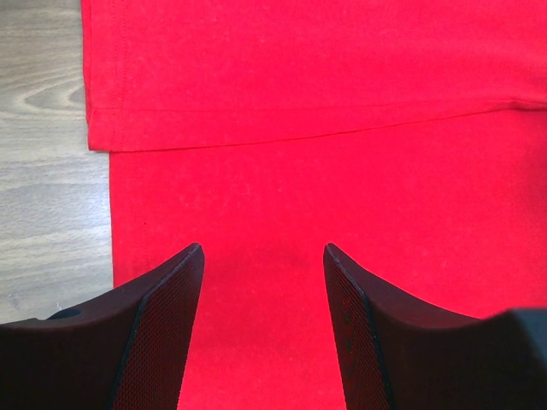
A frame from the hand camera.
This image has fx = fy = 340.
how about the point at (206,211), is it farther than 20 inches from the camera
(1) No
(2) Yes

(1)

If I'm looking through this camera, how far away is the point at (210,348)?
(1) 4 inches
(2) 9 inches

(2)

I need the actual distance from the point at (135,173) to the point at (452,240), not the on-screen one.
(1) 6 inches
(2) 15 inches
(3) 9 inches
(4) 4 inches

(3)

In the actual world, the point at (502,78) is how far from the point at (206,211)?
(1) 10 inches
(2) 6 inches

(1)

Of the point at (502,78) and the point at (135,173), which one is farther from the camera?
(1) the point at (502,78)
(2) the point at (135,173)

(1)

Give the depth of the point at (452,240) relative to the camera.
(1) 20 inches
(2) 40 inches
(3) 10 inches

(3)

